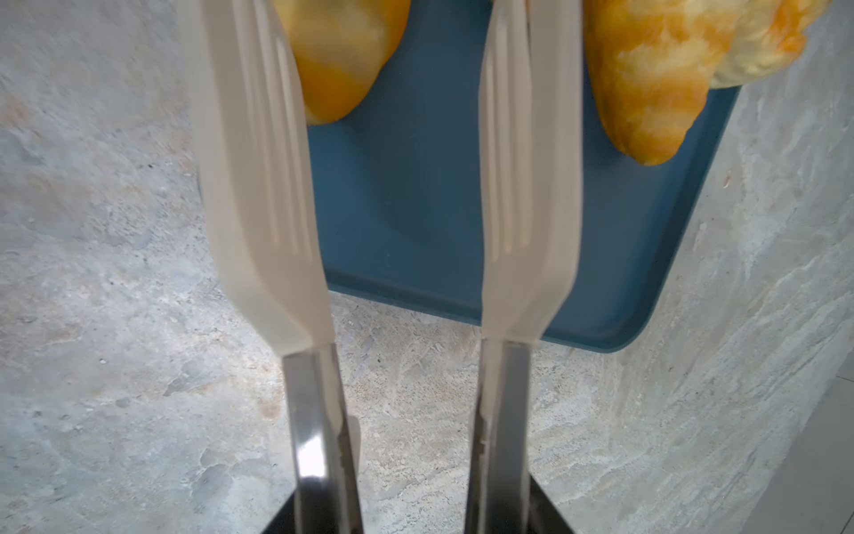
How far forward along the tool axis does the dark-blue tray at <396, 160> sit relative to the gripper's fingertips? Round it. 0.09 metres in the pointing direction.
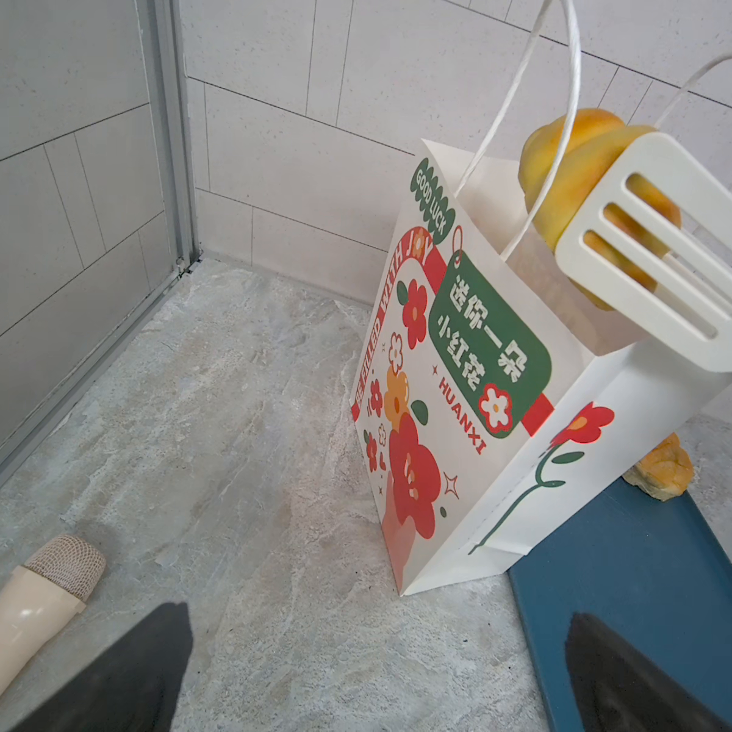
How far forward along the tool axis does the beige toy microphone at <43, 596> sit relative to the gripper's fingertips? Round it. 0.13 metres in the pointing direction.
